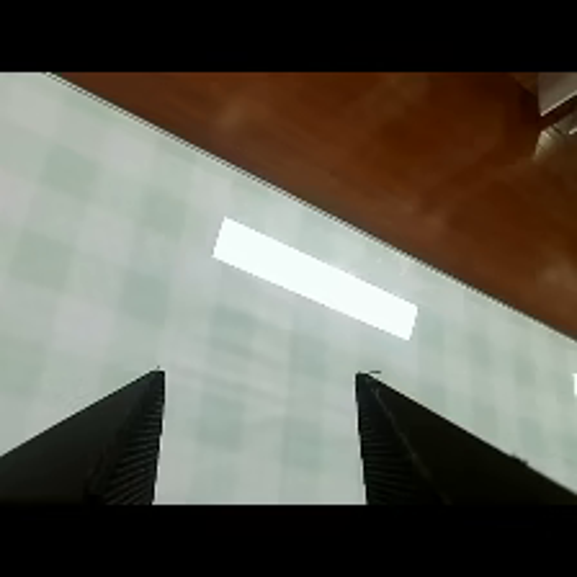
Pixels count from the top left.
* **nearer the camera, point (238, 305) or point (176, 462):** point (176, 462)
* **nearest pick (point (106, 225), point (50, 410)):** point (50, 410)
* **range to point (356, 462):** 52cm
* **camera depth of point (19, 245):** 42cm
